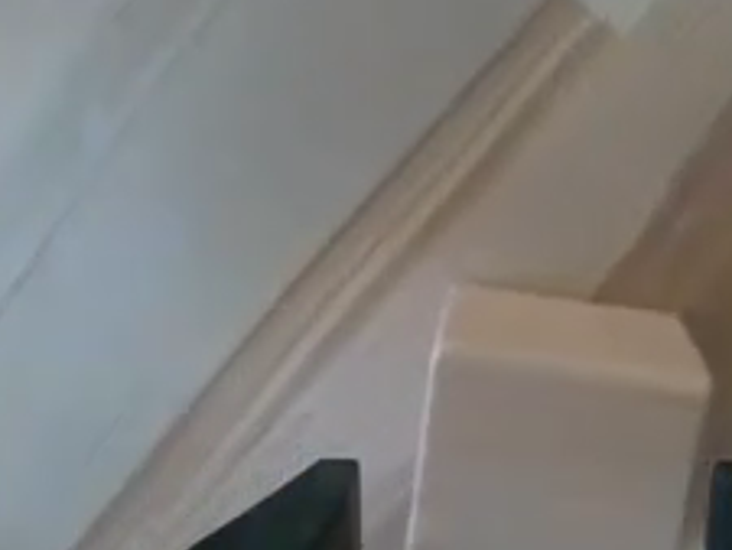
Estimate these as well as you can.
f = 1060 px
Estimate depth: pixel <164, 56>.
I'd estimate 0.137 m.
Estimate the distance between the camera and pixel <284, 148>.
It's roughly 0.137 m from the lens.
How far would I have to move to get from pixel <164, 56> to pixel <99, 118> in a straight line?
Roughly 0.012 m.
Estimate the distance between the camera and pixel <671, 258>.
Close to 0.133 m.
